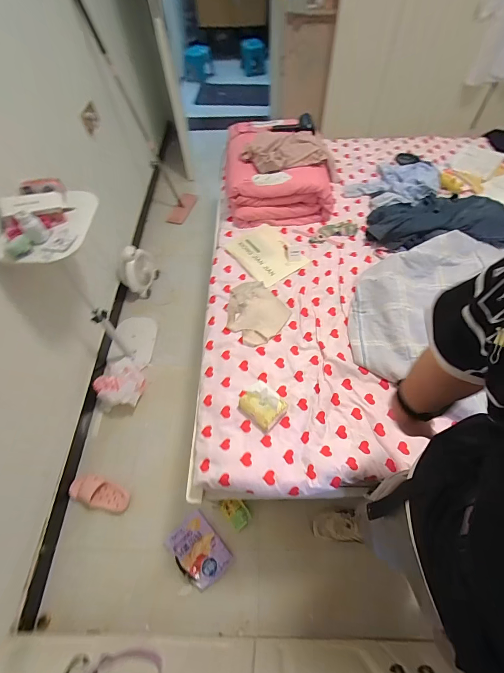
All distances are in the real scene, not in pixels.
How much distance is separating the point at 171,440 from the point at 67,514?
46.5cm

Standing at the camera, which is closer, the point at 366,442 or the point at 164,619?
the point at 366,442

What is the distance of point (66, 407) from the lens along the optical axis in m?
1.303

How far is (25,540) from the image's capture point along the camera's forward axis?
1.111 m

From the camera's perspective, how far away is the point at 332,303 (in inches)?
46.19

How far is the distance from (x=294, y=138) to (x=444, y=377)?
137.8cm

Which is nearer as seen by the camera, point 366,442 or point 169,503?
point 366,442

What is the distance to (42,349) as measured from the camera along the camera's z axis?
121.0cm

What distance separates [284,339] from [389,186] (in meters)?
1.043

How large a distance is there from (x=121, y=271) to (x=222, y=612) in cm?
169.4

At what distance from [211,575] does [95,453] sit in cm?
69.4

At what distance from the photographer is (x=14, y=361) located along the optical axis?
1.151 meters

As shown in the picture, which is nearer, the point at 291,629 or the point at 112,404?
the point at 291,629

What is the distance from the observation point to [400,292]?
1.114m

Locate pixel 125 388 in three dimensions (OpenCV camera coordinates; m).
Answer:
(-0.574, 0.236, 1.424)

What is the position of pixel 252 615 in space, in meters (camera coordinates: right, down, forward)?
(0.003, 0.962, 1.068)

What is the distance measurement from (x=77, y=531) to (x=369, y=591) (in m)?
1.096

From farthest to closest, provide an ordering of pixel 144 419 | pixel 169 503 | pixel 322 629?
pixel 144 419 → pixel 169 503 → pixel 322 629

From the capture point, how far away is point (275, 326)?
1115 mm

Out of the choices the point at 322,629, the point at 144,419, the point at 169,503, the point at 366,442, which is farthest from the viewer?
the point at 144,419

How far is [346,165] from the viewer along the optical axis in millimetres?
1700

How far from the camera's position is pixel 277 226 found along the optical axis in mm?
1405

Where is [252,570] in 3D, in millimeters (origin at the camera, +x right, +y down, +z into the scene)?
(4, 860, 1137)
